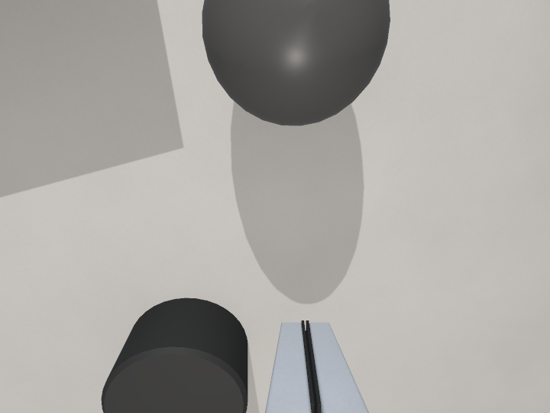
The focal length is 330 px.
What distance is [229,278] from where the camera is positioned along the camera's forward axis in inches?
4.79

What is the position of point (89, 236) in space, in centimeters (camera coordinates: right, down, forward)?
(-6.4, 1.0, 11.2)

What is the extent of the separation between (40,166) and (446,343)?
6.63 inches

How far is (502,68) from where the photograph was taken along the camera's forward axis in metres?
0.105

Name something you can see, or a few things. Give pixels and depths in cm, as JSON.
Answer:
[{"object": "cylinder", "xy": [181, 362], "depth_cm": 9.8}, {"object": "ball", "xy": [295, 53], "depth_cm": 6.0}]

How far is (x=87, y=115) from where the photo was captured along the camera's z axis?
100mm

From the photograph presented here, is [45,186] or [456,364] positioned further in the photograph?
[456,364]

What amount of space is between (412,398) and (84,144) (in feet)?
0.556

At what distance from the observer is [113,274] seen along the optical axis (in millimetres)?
118

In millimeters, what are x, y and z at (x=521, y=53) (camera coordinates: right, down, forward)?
(78, -49, 103)

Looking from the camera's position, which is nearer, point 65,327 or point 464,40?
point 464,40

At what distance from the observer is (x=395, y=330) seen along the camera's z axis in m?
0.136

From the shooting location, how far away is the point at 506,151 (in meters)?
0.114

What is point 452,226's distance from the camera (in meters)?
0.122

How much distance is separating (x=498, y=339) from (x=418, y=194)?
0.081 meters

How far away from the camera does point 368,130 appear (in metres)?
0.108

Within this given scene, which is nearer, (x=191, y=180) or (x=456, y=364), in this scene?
(x=191, y=180)
